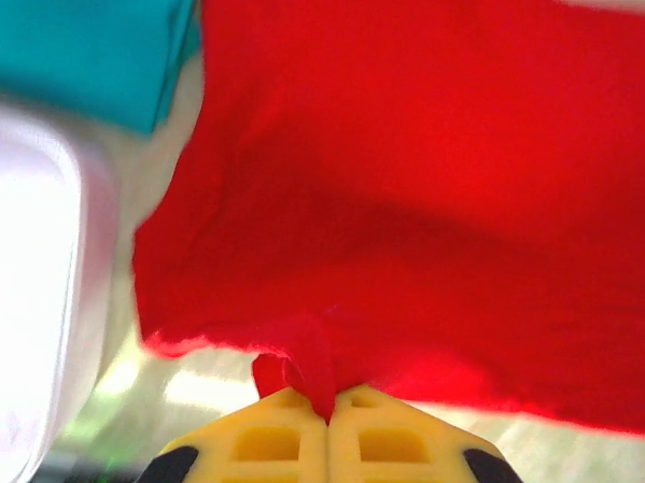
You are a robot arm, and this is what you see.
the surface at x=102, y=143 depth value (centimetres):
32.8
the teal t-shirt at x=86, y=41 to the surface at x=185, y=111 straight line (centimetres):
8.0
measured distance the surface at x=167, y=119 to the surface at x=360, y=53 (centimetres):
16.0
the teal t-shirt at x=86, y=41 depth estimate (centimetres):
30.0
